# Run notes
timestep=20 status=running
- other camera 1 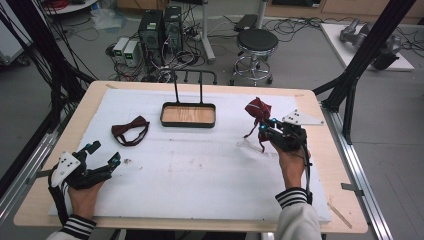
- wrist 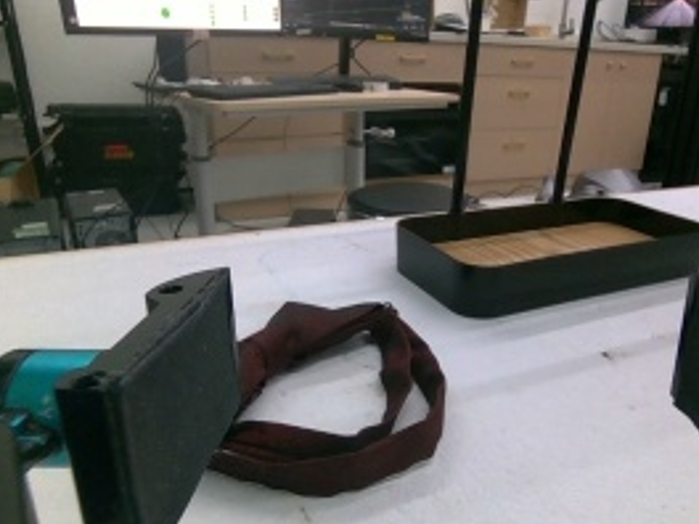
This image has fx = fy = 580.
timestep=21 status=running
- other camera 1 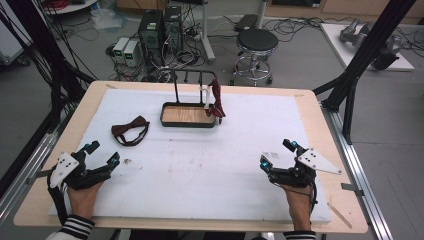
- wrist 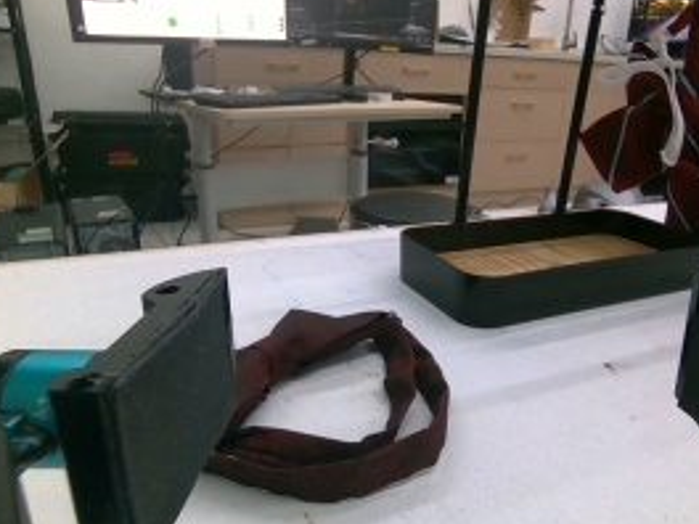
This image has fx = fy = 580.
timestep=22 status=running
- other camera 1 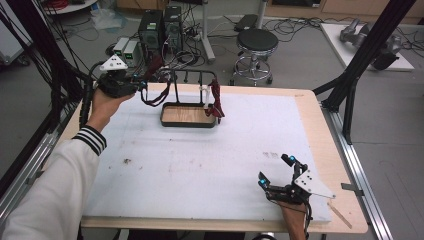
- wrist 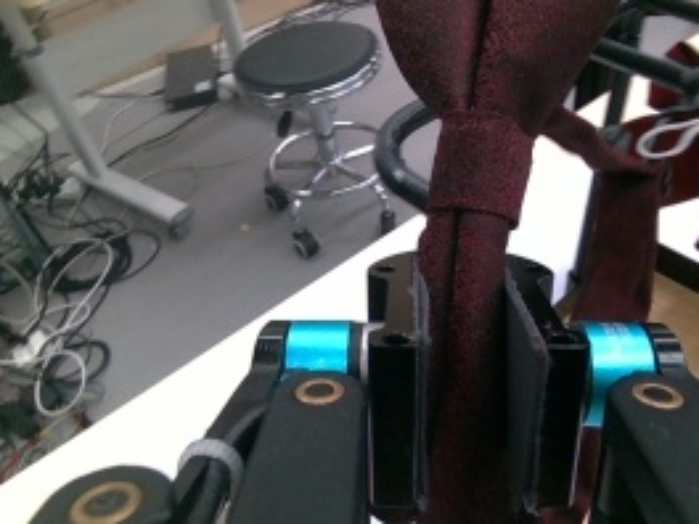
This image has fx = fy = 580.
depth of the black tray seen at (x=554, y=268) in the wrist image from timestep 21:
31 cm.
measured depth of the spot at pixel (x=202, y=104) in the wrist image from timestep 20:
142 cm.
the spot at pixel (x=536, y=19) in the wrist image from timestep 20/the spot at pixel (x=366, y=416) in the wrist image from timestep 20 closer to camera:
The spot at pixel (x=366, y=416) in the wrist image from timestep 20.
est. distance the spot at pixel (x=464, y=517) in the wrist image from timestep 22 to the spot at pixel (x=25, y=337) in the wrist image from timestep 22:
145 cm.
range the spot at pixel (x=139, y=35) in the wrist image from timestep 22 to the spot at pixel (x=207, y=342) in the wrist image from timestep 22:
94 cm.
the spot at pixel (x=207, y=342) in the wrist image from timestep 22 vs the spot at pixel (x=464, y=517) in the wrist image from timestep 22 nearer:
The spot at pixel (x=464, y=517) in the wrist image from timestep 22.
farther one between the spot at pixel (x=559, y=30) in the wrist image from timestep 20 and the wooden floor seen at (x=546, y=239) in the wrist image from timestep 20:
The spot at pixel (x=559, y=30) in the wrist image from timestep 20.
